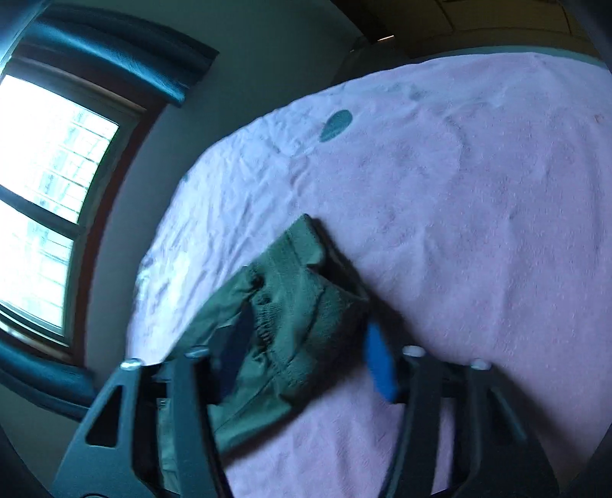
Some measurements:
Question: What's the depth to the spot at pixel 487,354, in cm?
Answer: approx. 6.1cm

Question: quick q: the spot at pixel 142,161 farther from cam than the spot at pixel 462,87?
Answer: yes

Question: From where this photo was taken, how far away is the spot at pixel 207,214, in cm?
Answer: approx. 32.4cm

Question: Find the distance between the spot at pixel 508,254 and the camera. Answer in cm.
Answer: approx. 6.7cm

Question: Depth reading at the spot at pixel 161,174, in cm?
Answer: approx. 75.4cm

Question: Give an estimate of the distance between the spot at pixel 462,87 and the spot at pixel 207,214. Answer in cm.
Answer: approx. 33.7cm

